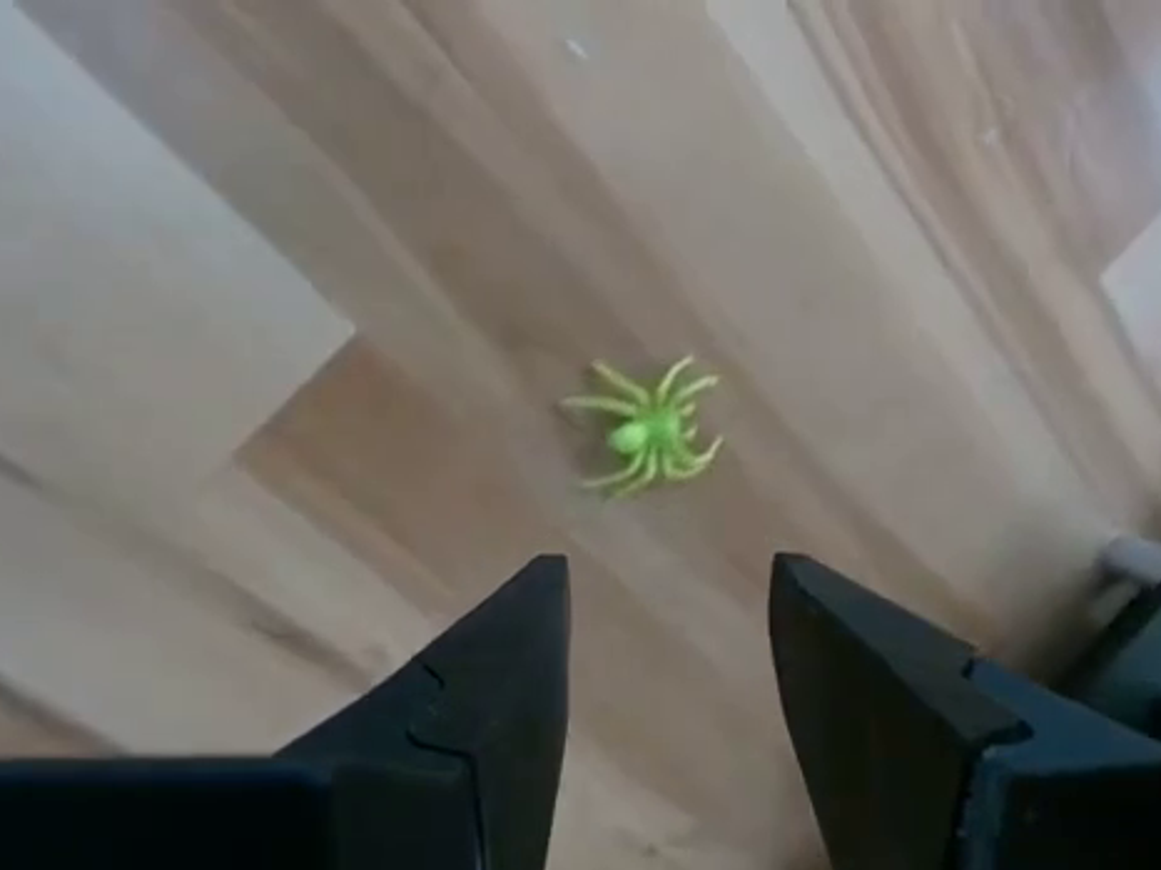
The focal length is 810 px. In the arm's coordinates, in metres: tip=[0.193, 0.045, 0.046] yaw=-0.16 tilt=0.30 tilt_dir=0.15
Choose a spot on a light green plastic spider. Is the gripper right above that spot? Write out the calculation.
Light green plastic spider: at (646, 432)
Where the gripper would land: (576, 464)
Error right in the picture ≈ 0.015 m
Error up in the picture ≈ 0.006 m
Picture right, in the arm's axes = (cos(yaw), sin(yaw)) = (cos(-0.16), sin(-0.16)) = (0.987, -0.159)
Picture up, in the arm's axes = (-sin(yaw), cos(yaw)) = (0.159, 0.987)
Move = error right × picture right + error up × picture up = 0.015 × (0.987, -0.159) + 0.006 × (0.159, 0.987) = (0.016, 0.004) m
Target = tip + move = (0.193, 0.045) + (0.016, 0.004) = (0.209, 0.049) m
Length of the move = √(0.016² + 0.004²) = 0.016 m
Lined up (within 0.02 m)? 0.016 < 0.02, so yes
